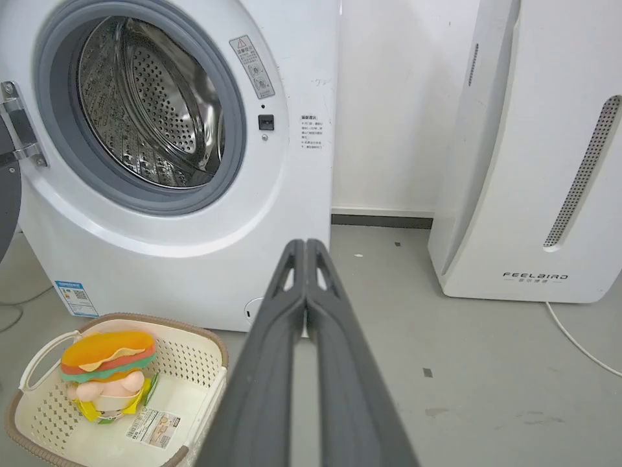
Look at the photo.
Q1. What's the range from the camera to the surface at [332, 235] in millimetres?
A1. 1079 mm.

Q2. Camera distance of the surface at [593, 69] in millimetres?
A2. 497 mm.

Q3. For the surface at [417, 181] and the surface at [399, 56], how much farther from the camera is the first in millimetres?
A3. 176 mm.

